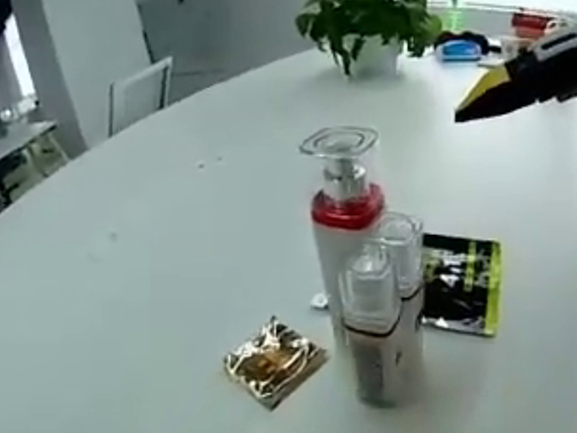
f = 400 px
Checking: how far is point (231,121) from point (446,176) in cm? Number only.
55.3

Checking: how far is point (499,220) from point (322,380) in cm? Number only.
27.1

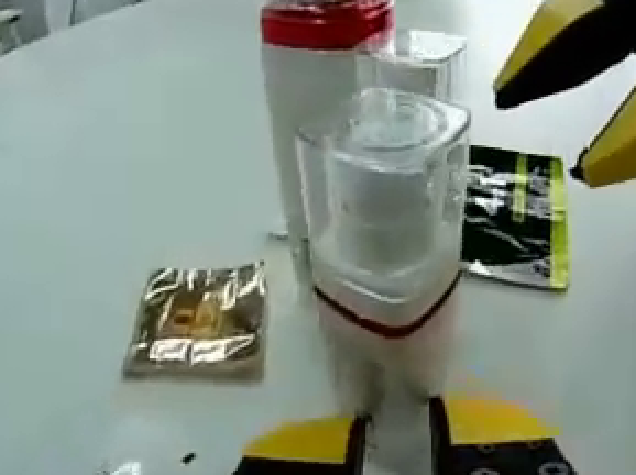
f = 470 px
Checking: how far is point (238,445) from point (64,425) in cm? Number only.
7.9

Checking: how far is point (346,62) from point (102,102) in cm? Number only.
41.4

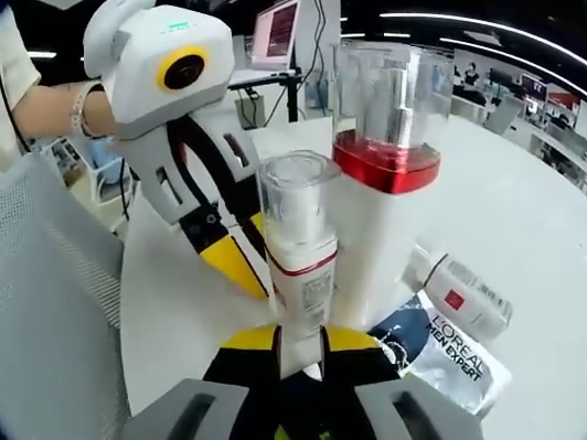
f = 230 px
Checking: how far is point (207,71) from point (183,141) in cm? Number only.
5.8

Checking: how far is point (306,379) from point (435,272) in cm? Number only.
12.4

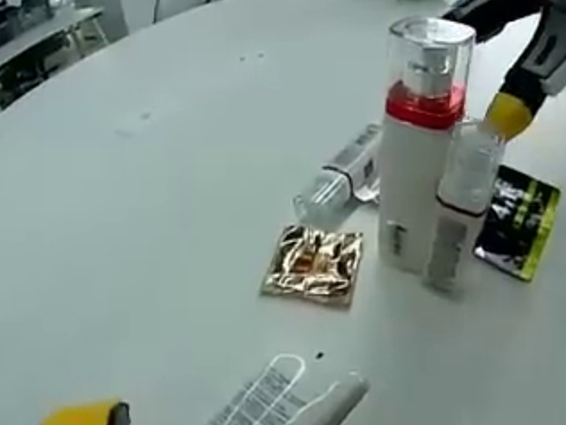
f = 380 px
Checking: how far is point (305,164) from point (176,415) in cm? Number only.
24.9

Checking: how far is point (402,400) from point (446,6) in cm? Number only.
96.0

